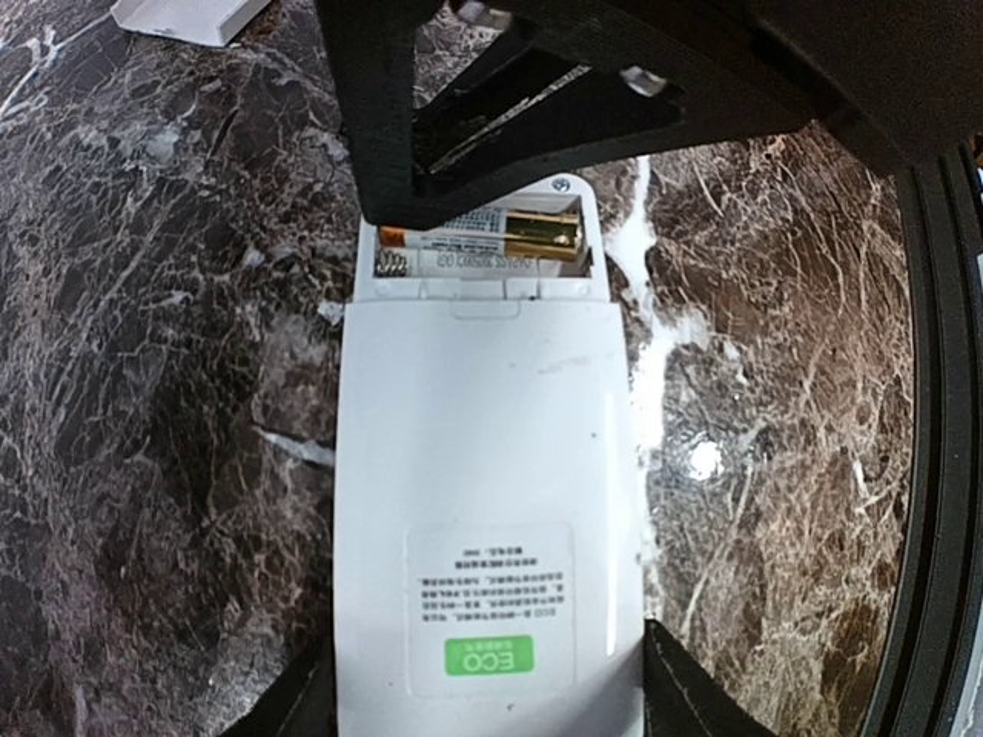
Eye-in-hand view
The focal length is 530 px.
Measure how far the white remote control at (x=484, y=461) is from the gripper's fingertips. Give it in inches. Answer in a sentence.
The distance from the fingertips to the white remote control at (x=484, y=461) is 1.5 in.

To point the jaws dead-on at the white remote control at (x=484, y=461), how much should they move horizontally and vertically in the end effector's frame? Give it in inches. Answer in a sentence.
To center the white remote control at (x=484, y=461) on the tool axis, the gripper moves 0.1 in to the left and 1.4 in up.

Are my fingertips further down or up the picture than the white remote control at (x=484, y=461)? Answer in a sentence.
In the picture, the fingertips appear further down.

